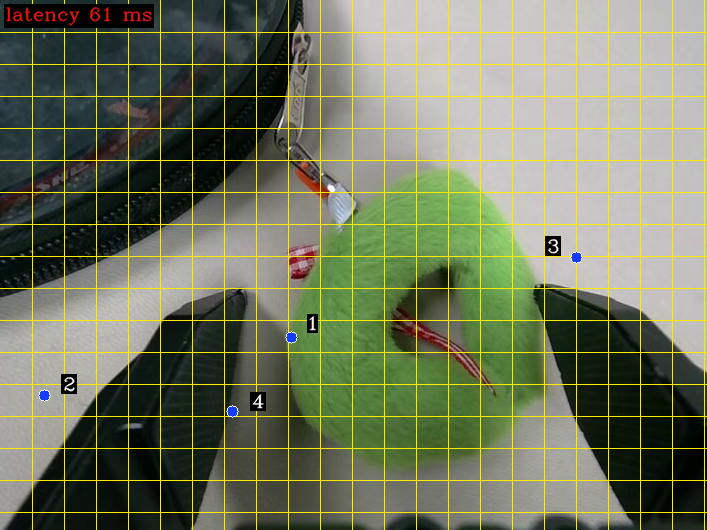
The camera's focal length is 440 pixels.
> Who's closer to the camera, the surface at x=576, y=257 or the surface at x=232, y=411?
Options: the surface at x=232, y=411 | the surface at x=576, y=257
the surface at x=232, y=411
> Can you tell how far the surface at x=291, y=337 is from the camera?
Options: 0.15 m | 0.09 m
0.09 m
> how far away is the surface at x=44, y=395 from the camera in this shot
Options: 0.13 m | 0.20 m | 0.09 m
0.09 m
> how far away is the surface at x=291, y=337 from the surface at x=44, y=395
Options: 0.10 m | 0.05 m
0.05 m
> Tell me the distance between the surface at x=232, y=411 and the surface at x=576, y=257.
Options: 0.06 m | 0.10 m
0.10 m
